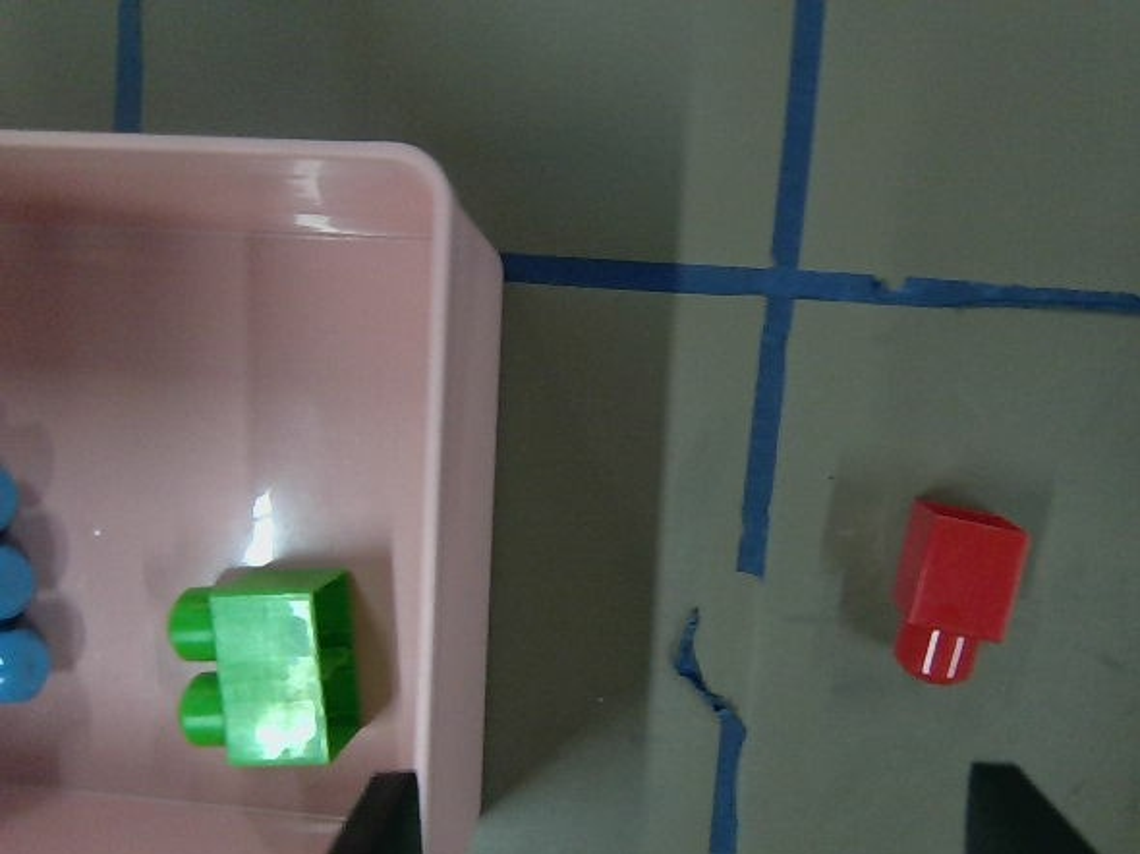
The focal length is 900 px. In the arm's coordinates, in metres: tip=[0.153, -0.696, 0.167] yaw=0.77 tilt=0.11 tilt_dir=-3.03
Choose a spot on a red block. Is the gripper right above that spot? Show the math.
Red block: pixel (963, 555)
Going straight down, the gripper lands at: (696, 600)
Error right in the picture ≈ 0.085 m
Error up in the picture ≈ 0.020 m
Picture right, in the arm's axes = (cos(yaw), sin(yaw)) = (cos(0.77), sin(0.77)) = (0.718, 0.696)
Picture up, in the arm's axes = (-sin(yaw), cos(yaw)) = (-0.696, 0.718)
Move = error right * picture right + error up * picture up = 0.085 * (0.718, 0.696) + 0.020 * (-0.696, 0.718) = (0.047, 0.074) m
Goal = tip + move = (0.153, -0.696) + (0.047, 0.074) = (0.200, -0.622) m
Distance to move = sqrt(0.047^2 + 0.074^2) = 0.088 m
Lined up (within 0.02 m)? 0.088 >= 0.02, so no
